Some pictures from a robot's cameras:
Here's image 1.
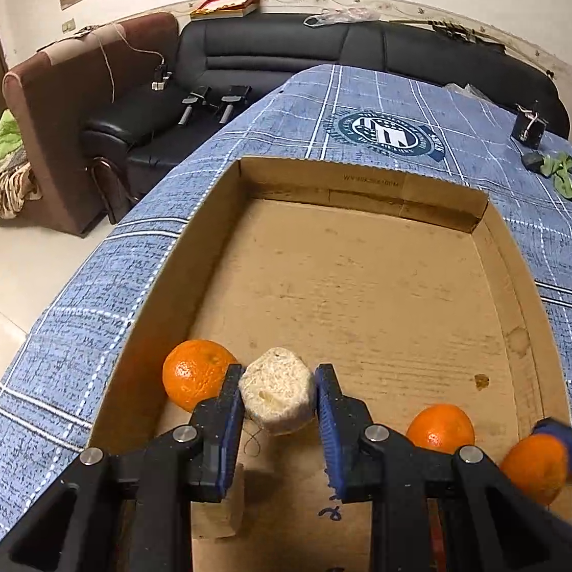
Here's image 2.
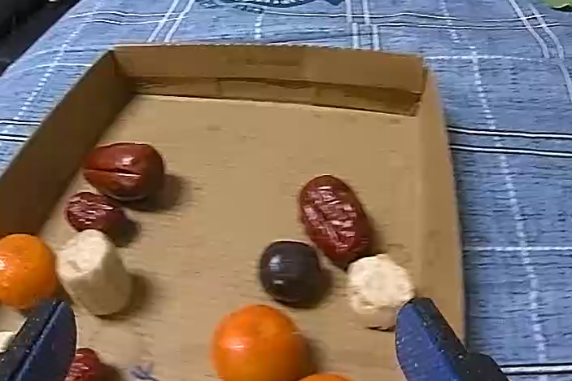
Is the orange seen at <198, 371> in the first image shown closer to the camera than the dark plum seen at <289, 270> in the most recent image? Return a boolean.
true
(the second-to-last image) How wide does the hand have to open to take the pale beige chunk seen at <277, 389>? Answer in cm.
around 2.4 cm
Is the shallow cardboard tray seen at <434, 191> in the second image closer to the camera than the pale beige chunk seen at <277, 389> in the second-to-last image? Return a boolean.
false
